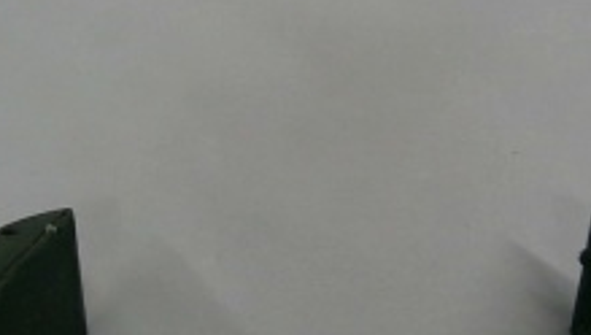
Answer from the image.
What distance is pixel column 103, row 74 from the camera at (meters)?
0.127 meters.

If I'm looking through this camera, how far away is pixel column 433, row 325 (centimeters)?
10.0 centimeters.

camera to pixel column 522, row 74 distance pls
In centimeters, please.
12.9 centimeters.

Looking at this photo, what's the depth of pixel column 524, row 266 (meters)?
0.107 meters.

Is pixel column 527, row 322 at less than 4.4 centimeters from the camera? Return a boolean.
False

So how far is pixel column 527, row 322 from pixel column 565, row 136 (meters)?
0.042 meters.

